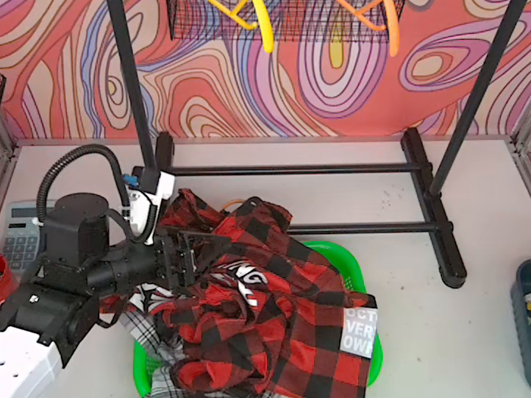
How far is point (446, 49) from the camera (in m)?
1.100
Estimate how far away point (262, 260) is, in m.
0.790
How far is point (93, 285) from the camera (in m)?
0.606
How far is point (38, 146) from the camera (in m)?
1.257
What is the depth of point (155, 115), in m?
1.216
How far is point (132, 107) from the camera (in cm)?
88.9
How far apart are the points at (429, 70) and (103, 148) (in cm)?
81.2
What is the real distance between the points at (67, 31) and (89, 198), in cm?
58.2
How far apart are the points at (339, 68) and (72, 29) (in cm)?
54.5
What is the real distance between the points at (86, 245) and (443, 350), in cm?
66.7
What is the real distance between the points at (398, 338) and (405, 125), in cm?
51.0
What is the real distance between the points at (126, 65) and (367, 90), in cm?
57.3
